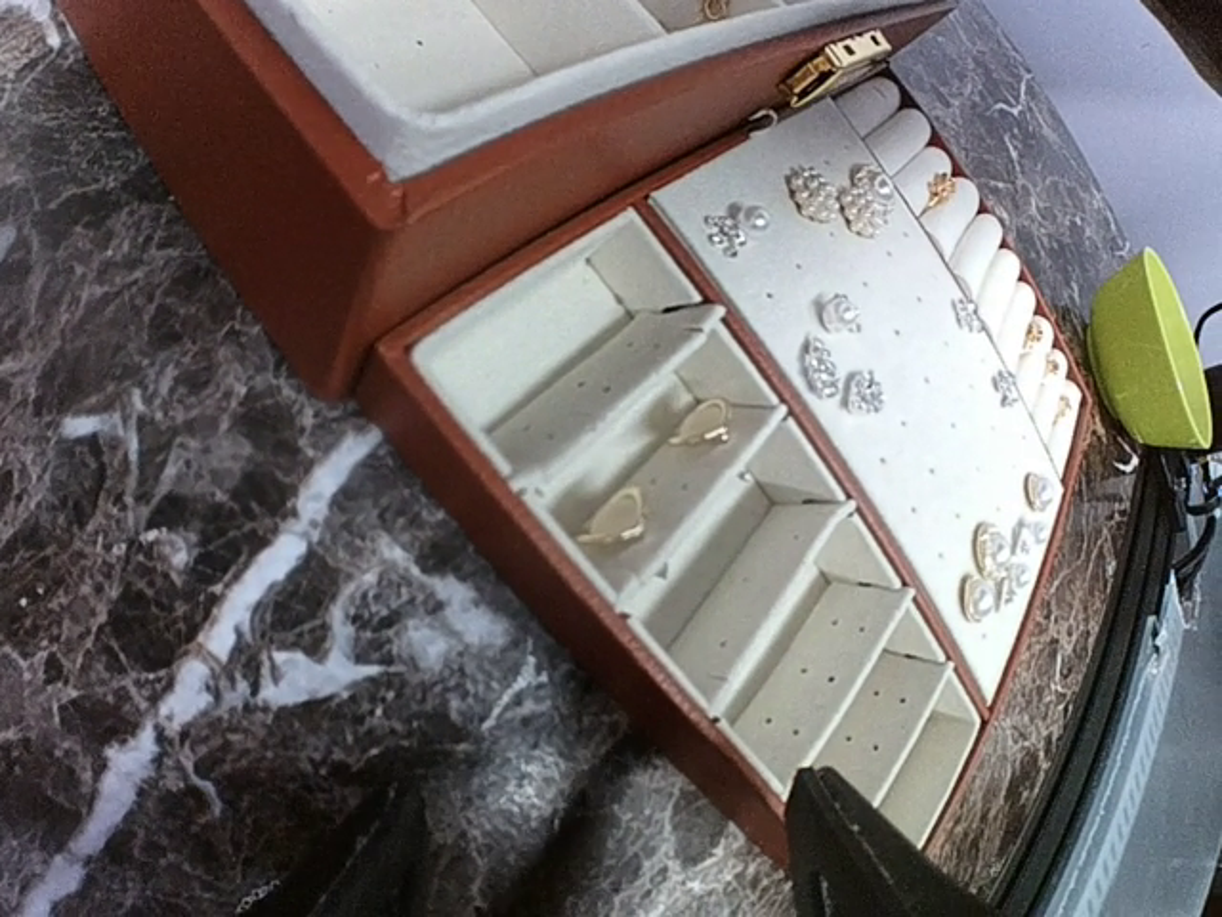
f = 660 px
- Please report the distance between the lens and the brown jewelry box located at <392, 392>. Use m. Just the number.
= 0.093
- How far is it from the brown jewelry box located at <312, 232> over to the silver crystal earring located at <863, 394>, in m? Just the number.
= 0.110
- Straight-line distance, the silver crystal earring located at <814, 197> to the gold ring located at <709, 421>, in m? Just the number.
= 0.060
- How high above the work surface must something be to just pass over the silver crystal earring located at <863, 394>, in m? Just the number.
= 0.026
